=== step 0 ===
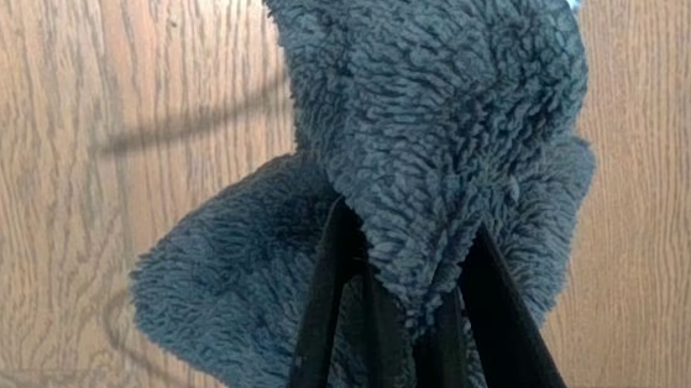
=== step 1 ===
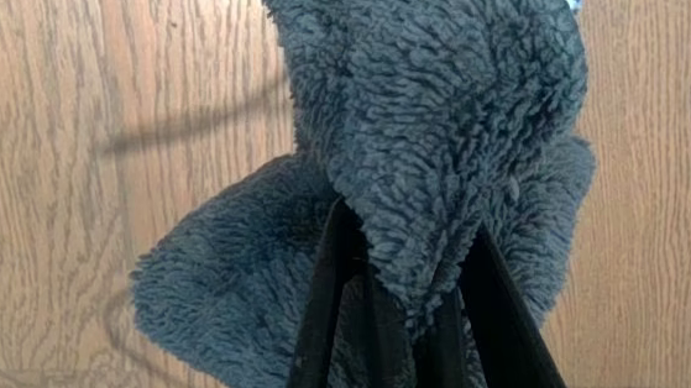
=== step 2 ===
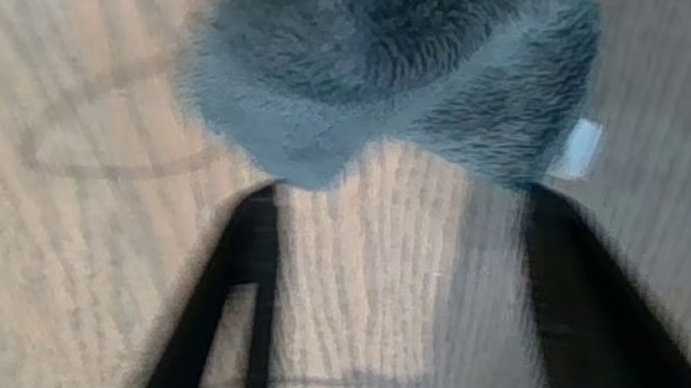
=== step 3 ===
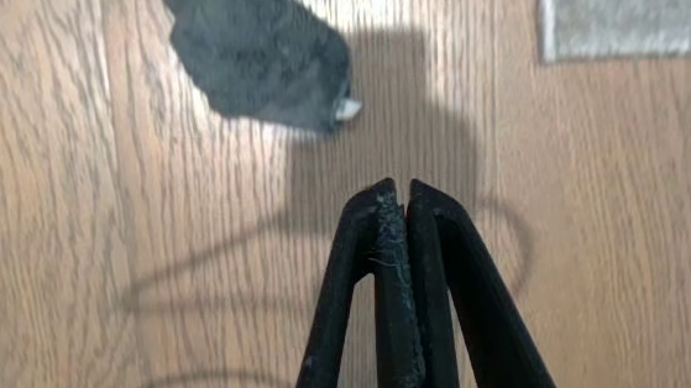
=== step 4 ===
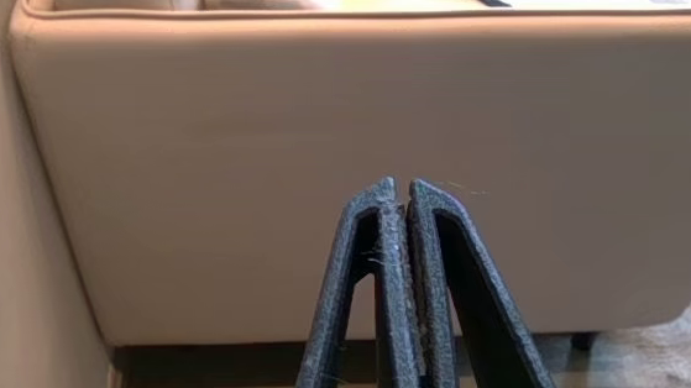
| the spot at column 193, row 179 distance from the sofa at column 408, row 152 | 23.8cm |
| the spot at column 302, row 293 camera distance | 105.3cm |
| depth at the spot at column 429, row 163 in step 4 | 90.5cm |
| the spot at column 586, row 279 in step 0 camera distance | 51.0cm |
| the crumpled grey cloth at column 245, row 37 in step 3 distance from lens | 45.7cm |
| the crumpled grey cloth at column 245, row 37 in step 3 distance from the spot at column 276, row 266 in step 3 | 16.9cm |
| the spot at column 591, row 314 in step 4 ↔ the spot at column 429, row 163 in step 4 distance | 40.3cm |
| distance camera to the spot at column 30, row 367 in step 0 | 53.6cm |
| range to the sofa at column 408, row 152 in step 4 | 89.0cm |
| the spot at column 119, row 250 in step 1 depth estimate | 50.6cm |
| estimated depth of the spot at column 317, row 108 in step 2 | 18.8cm |
